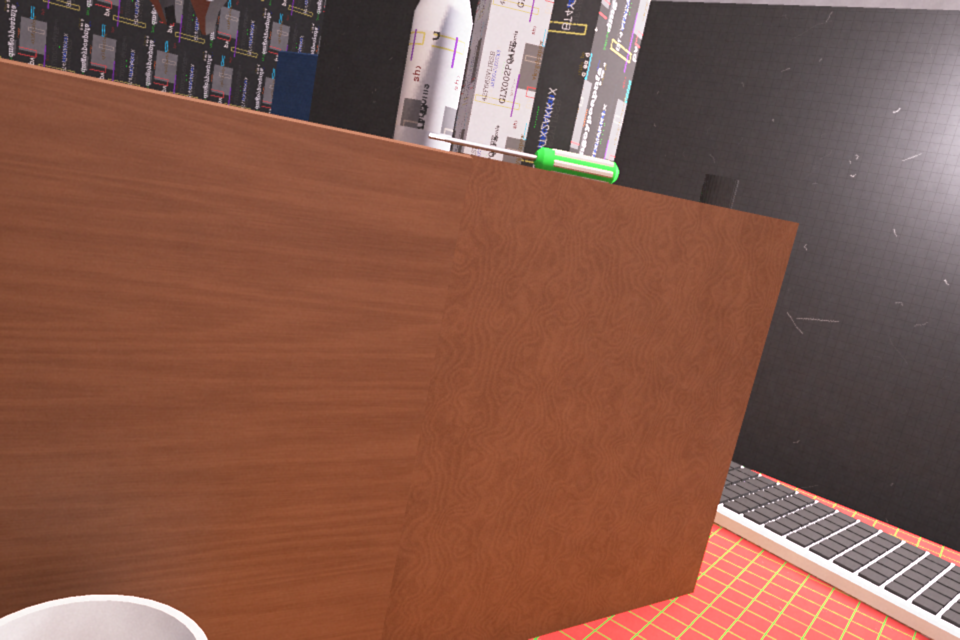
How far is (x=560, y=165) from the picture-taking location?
448mm

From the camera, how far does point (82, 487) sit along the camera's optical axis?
0.840 ft

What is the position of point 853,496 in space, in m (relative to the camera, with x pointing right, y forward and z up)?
(0.408, 0.798, -0.193)

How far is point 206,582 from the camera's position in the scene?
0.289 metres

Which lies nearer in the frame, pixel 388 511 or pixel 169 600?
pixel 169 600

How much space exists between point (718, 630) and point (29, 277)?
0.434 meters

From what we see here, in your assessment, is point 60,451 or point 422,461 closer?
point 60,451

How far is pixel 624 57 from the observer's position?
20.69 inches

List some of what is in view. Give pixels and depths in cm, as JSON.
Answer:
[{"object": "keyboard", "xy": [844, 553], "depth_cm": 57.9}]

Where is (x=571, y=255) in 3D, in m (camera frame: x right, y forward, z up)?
(0.045, 0.356, 0.031)

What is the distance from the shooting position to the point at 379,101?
3.923 ft

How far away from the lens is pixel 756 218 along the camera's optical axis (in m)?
0.430

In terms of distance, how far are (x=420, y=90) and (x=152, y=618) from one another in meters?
0.439

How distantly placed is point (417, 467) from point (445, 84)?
34.9 centimetres

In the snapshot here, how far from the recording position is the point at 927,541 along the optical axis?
0.682 m

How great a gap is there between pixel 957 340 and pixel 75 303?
0.787 m

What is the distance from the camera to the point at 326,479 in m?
0.304

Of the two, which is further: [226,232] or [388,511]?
[388,511]
